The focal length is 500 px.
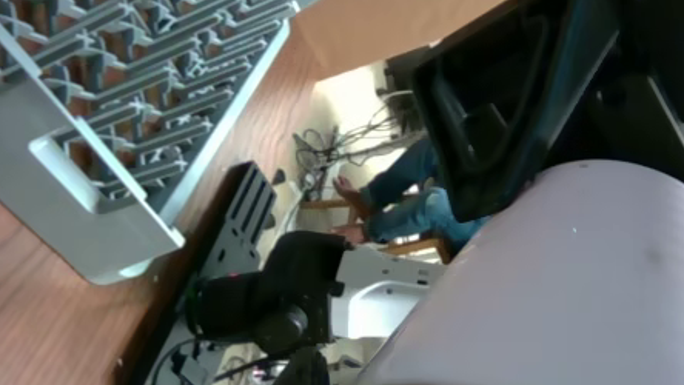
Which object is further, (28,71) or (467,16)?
(467,16)

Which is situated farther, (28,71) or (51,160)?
(51,160)

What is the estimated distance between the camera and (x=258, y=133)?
655 mm

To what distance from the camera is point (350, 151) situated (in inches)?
115.20

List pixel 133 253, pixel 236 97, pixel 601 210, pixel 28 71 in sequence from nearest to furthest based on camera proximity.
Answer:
pixel 601 210 → pixel 28 71 → pixel 133 253 → pixel 236 97

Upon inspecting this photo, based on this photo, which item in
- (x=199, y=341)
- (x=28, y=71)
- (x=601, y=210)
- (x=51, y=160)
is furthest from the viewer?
(x=199, y=341)

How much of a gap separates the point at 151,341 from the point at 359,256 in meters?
0.190

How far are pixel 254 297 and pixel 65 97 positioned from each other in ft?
0.697

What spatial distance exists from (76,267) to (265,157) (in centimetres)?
31.4

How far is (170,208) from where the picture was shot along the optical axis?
1.415ft

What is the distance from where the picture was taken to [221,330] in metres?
0.425

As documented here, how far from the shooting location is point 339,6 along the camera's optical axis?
2.674 feet

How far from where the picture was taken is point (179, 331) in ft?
1.404

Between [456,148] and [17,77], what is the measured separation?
263 millimetres

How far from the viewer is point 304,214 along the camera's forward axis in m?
2.467

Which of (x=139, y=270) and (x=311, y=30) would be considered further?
(x=311, y=30)

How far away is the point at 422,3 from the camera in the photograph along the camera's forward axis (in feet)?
2.604

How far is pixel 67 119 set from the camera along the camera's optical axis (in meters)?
0.290

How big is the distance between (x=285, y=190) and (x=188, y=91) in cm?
185.5

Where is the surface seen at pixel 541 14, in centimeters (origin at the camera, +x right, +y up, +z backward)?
(5.4, 4.8, -13.5)

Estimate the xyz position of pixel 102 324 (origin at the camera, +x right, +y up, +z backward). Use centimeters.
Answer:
(-18.9, -10.4, -39.4)

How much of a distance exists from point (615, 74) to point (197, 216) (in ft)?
1.414

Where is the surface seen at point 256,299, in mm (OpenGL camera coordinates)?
(-68, -85, -398)
